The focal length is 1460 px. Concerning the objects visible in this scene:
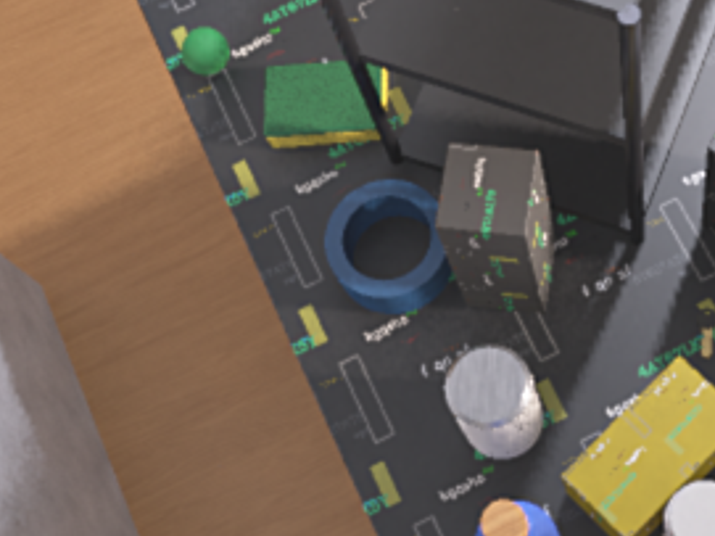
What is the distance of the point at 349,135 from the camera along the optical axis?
1.310 meters

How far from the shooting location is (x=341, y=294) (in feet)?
4.195

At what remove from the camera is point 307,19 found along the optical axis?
1373mm

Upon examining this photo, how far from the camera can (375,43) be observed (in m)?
1.116

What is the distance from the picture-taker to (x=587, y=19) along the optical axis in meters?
1.089

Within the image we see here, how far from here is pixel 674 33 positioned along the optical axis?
107.2 cm

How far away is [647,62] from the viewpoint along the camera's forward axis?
1069 mm

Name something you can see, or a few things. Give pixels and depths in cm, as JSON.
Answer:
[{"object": "box", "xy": [497, 225], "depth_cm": 106.1}, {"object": "ball", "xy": [204, 51], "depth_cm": 133.6}]
